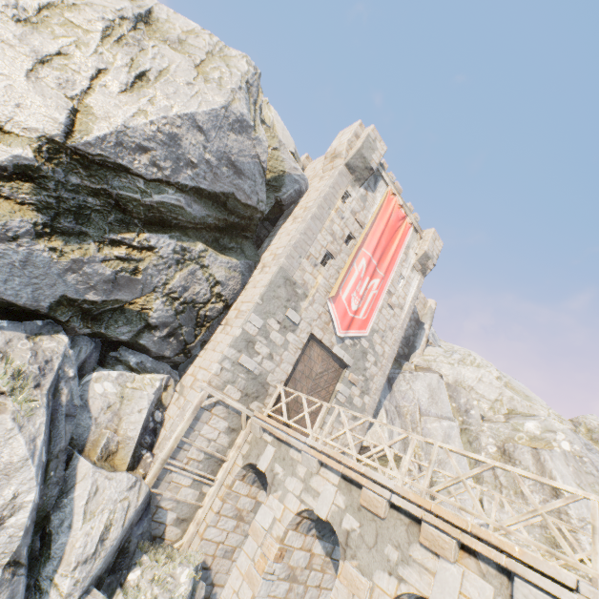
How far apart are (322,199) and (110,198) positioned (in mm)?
8470

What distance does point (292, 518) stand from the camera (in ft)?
26.7

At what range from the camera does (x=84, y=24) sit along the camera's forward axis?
944cm

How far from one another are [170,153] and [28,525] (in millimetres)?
9795

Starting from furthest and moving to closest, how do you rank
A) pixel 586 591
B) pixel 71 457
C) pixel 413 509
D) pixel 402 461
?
pixel 402 461 → pixel 71 457 → pixel 413 509 → pixel 586 591

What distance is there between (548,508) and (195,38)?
17.9 meters

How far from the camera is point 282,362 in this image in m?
12.4

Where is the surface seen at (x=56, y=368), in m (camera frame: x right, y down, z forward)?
(-6.09, 1.73, 7.71)

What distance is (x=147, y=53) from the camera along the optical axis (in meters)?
10.2

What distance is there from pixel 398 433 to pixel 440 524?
1223 cm

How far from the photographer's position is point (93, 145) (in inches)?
309

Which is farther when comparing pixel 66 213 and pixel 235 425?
pixel 235 425

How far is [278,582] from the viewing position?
790 cm

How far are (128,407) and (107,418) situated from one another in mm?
627

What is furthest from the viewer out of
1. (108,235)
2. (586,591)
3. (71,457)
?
(108,235)

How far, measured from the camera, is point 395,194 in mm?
17049

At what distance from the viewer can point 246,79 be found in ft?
42.3

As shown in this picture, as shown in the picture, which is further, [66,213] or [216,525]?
[216,525]

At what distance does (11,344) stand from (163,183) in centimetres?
581

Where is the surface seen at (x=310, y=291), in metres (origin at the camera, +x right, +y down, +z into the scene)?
(0.49, -0.37, 13.43)

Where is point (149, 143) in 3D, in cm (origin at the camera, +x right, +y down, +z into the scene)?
(-439, -457, 895)

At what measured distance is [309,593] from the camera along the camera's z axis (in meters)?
8.54

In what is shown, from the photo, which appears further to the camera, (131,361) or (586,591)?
(131,361)
